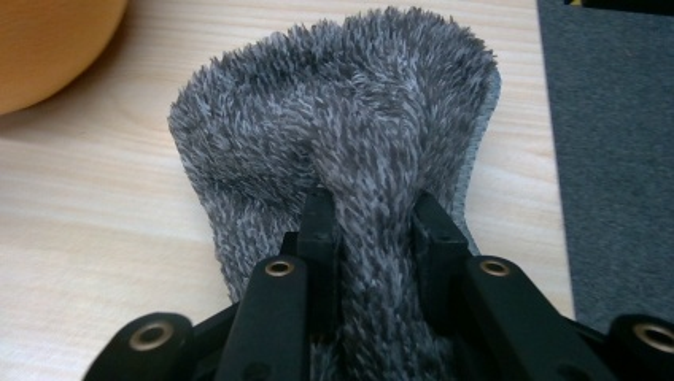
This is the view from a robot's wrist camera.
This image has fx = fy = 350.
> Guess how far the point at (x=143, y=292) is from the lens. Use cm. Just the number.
13.4
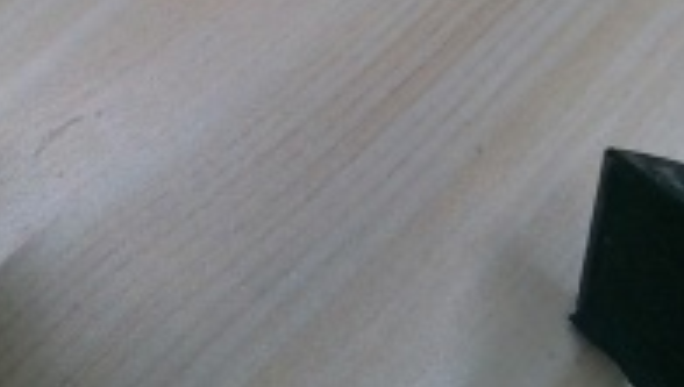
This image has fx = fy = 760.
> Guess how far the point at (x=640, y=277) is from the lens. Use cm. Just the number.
9.1
